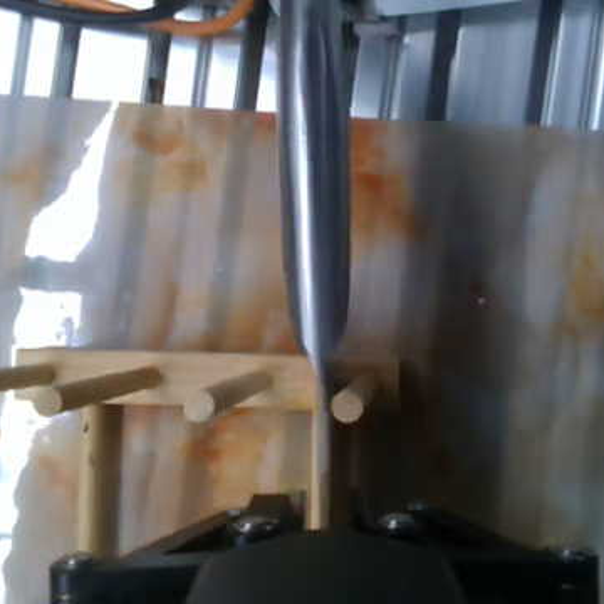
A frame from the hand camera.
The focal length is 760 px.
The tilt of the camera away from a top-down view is 9 degrees.
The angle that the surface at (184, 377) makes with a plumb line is 85 degrees.
